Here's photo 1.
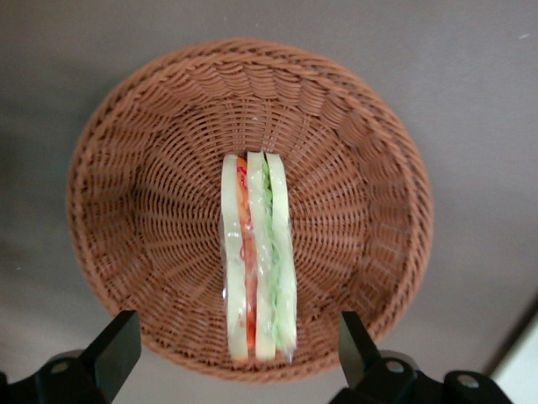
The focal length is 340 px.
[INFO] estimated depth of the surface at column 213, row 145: 28.9 cm
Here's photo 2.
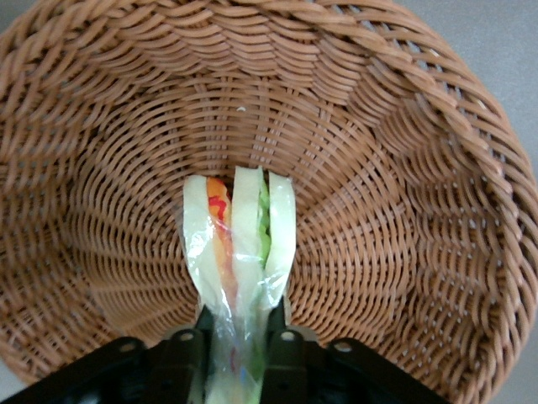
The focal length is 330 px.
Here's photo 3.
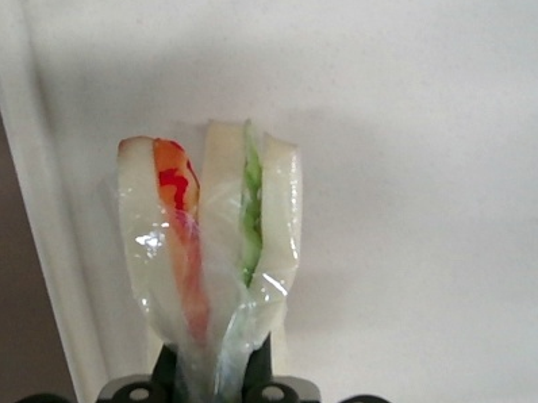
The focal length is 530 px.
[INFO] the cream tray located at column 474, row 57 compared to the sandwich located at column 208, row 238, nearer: the sandwich
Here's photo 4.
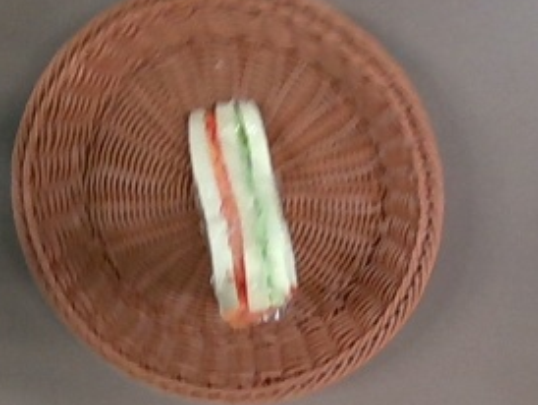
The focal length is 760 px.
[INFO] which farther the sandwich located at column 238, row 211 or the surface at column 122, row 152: the surface at column 122, row 152
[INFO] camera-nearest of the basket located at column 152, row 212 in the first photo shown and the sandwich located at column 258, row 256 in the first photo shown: the sandwich
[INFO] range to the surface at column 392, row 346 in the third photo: 22.7 cm
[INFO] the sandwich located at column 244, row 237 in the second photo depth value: 14.7 cm
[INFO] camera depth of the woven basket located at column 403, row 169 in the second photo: 16.7 cm
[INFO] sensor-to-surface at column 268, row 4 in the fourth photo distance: 48.1 cm
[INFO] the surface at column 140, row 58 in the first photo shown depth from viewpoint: 28.7 cm
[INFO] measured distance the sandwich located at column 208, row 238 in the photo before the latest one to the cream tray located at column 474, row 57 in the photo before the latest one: 11.0 cm
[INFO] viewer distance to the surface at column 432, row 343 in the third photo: 22.7 cm
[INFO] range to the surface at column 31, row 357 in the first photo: 40.0 cm
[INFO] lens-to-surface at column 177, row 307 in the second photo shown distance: 21.7 cm
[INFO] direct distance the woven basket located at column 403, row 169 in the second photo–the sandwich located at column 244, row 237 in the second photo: 8.9 cm
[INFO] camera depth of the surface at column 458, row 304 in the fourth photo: 57.1 cm
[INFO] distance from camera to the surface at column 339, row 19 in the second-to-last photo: 17.3 cm
